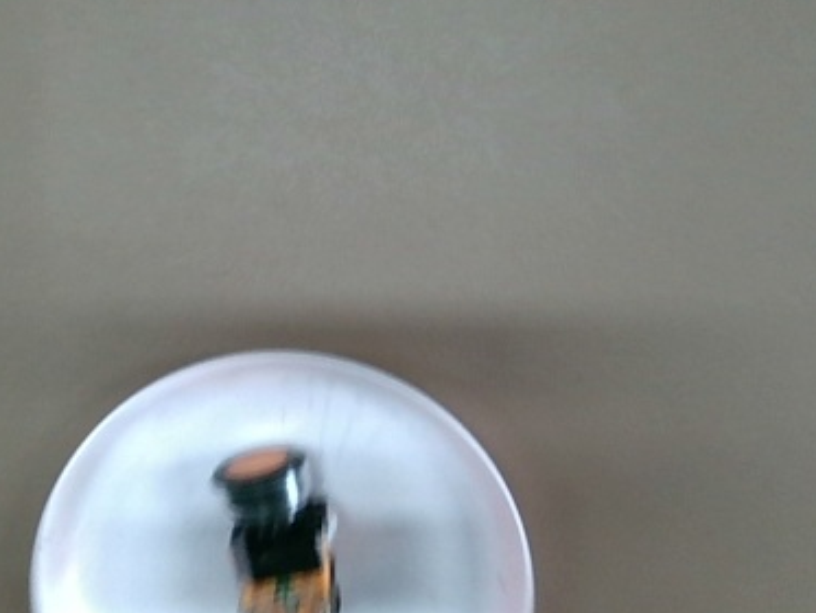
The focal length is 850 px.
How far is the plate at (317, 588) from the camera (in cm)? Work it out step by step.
Actual span: about 18.9 cm
Edge pixels: (31, 588), (534, 588)
Apparent span = 534 - 31 = 503 px
Distance = focal length * actual span / apparent span = 850 * 18.9 / 503 = 31.9 cm
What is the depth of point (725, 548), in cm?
32.6
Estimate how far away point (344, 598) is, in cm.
33.1
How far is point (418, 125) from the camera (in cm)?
29.9
